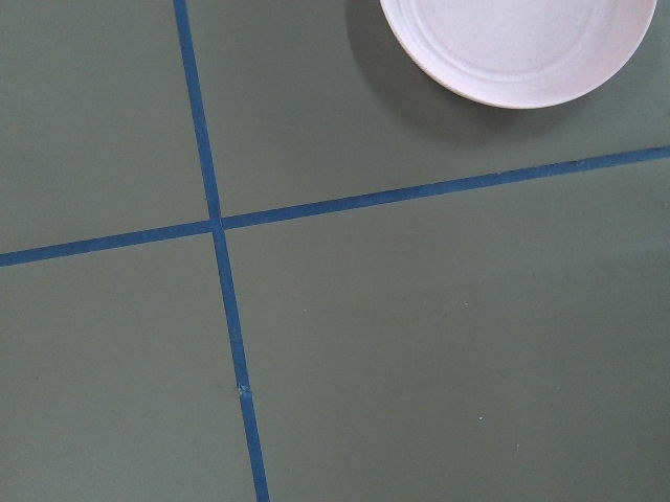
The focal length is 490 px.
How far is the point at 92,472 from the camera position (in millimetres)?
385

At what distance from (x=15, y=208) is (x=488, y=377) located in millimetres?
403

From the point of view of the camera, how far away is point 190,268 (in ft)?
1.279

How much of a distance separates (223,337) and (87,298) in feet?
0.366

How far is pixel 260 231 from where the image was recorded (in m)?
0.393

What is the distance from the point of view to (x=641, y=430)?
0.404 m

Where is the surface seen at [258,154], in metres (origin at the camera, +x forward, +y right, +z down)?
(0.393, -0.062, -0.081)

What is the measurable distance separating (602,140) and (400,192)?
17.5 cm

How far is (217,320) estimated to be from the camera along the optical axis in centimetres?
39.0

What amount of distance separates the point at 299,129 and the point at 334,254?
106 mm

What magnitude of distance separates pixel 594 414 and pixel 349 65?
35.2 centimetres

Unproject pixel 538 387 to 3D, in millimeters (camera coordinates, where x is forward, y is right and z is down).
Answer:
(401, 167, 110)

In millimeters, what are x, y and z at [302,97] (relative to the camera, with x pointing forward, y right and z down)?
(395, -27, -127)

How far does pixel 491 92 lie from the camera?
0.380 meters

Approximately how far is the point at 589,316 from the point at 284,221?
10.40 inches

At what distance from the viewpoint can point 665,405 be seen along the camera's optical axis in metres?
0.405

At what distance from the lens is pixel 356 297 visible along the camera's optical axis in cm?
39.5

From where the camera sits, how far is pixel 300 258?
39.4 centimetres
